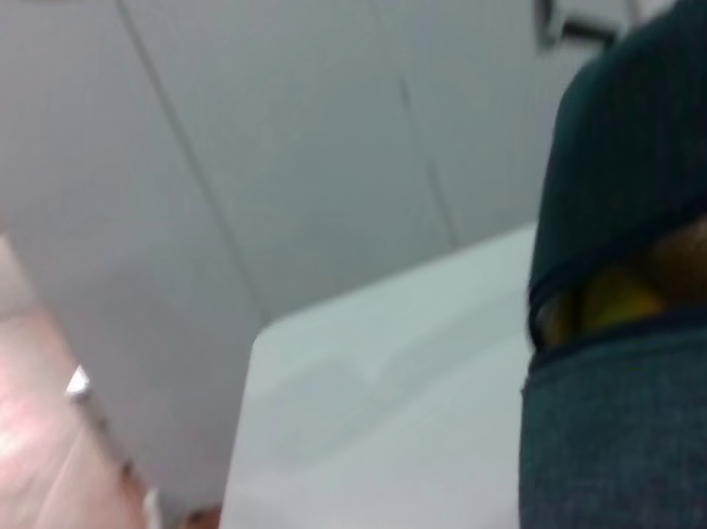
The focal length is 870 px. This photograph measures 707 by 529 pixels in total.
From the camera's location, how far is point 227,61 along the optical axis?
1.201 m

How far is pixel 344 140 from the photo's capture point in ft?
4.104

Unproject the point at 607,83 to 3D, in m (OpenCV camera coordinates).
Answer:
(0.066, -0.047, 0.224)

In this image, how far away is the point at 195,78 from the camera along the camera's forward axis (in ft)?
3.997

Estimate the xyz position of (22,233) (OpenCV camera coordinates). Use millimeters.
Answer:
(-505, -47, 1387)

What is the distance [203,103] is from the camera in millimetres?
1235

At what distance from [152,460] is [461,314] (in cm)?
111.6

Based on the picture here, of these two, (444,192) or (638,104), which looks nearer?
(638,104)

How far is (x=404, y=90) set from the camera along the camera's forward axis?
1203 mm

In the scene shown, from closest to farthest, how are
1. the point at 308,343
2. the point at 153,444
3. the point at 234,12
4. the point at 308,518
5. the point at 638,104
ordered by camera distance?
the point at 638,104, the point at 308,518, the point at 308,343, the point at 234,12, the point at 153,444

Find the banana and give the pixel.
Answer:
(613, 304)

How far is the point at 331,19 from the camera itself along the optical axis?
1.160m

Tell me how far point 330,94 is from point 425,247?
0.276 m

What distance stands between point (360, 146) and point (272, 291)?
0.937ft

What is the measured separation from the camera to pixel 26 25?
1217 mm

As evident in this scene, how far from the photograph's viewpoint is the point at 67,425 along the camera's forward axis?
2.195 metres

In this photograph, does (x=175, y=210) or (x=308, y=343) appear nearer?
(x=308, y=343)

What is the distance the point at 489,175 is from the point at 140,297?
58.9 cm

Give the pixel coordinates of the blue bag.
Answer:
(686, 477)
